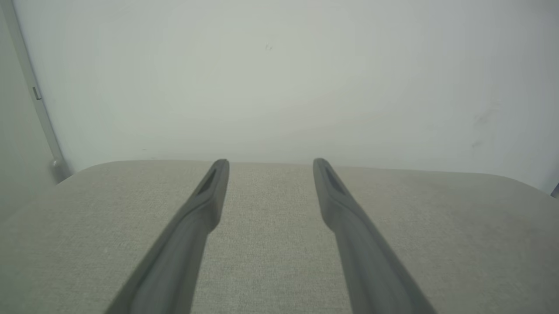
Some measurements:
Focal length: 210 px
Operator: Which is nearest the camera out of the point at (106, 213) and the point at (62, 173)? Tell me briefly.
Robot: The point at (106, 213) is nearer the lens.
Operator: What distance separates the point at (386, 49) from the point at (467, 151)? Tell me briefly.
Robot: Straight line: 50.0 centimetres.
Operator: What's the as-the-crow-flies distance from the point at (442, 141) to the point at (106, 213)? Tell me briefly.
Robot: The distance is about 92.5 centimetres.
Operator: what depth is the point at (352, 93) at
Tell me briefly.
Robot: Looks like 63.9 centimetres.
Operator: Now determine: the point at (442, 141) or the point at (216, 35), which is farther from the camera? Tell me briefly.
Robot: I think the point at (442, 141).
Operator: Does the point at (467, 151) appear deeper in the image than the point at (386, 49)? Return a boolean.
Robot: true
